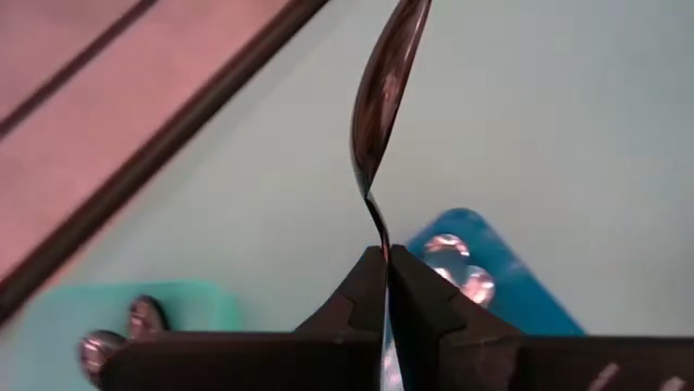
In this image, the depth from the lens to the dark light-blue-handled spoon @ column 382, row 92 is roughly 9 centimetres.
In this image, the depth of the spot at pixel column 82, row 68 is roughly 138 centimetres.
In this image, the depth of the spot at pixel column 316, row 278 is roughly 31 centimetres.
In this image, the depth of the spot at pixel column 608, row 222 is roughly 30 centimetres.
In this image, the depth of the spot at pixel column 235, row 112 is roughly 36 centimetres.
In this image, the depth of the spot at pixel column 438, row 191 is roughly 32 centimetres.
